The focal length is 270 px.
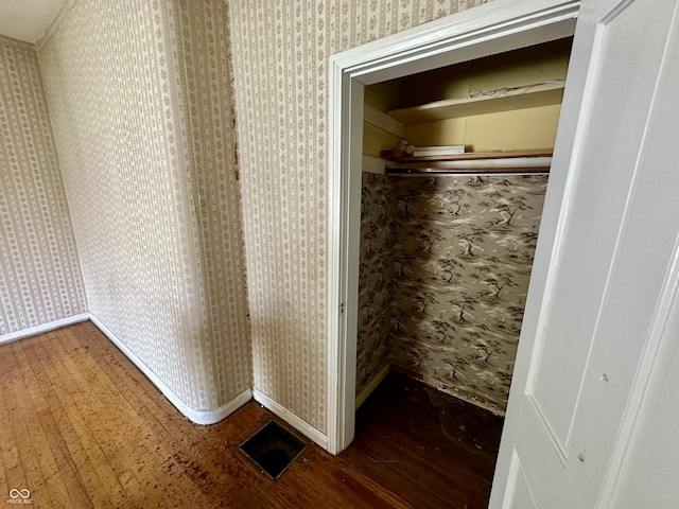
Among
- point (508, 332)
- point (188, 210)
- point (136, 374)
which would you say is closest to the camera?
point (188, 210)

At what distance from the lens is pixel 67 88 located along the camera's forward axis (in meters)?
2.18

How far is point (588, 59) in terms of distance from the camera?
1.89ft

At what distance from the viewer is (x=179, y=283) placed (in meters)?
1.57

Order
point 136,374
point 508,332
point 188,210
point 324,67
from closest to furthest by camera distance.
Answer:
point 324,67
point 188,210
point 508,332
point 136,374

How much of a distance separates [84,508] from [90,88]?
2.52m

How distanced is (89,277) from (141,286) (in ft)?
4.74

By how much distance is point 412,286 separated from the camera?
2.16 metres

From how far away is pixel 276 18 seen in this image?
128 cm

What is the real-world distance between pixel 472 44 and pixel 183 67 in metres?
1.30

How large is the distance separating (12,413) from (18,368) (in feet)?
2.10

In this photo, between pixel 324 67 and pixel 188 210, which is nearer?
pixel 324 67

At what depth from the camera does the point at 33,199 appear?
2.56 metres

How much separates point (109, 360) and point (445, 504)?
9.07 feet

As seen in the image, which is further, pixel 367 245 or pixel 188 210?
pixel 367 245

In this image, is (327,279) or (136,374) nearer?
(327,279)

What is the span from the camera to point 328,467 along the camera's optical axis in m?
1.53

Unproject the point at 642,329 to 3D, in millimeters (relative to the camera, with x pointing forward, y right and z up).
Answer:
(390, 438, -108)

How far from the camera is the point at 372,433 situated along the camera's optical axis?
1760mm

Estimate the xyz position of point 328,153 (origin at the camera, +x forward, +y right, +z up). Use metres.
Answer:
(1.25, -0.05, 0.47)

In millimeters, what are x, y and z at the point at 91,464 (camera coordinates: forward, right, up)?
(1496, -1373, -1167)

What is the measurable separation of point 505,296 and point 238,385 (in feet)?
6.34

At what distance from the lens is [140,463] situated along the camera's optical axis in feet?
4.97
